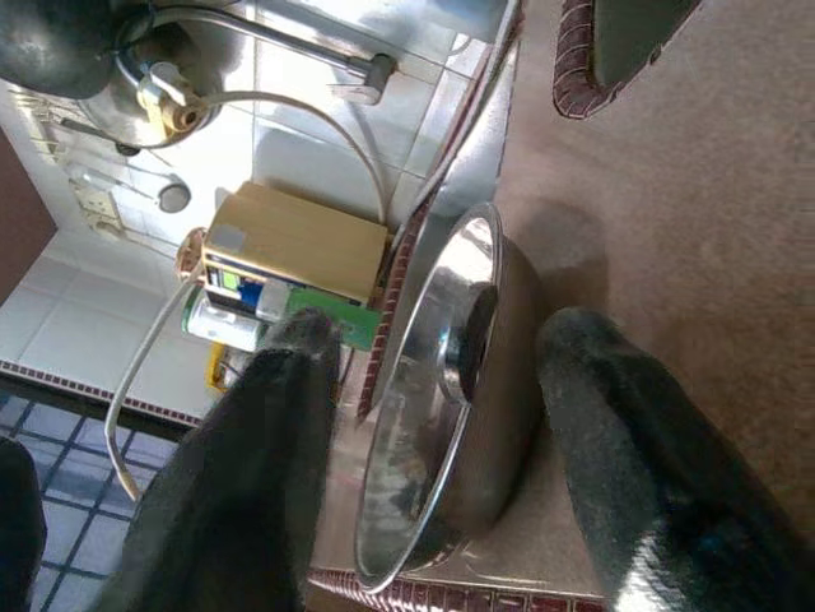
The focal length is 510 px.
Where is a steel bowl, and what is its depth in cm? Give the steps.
Location: (476, 351)
Edge pixels: (397, 572), (519, 252)
Span in the image = sqrt((519 - 397)**2 + (572 - 252)**2) = 342 px
True span ~ 9.7 cm
Distance from the camera = focal length * true span / span in the image = 510 * 9.7 / 342 = 14.5 cm
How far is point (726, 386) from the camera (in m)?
0.078
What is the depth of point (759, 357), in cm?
7.5
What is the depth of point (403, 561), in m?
0.137
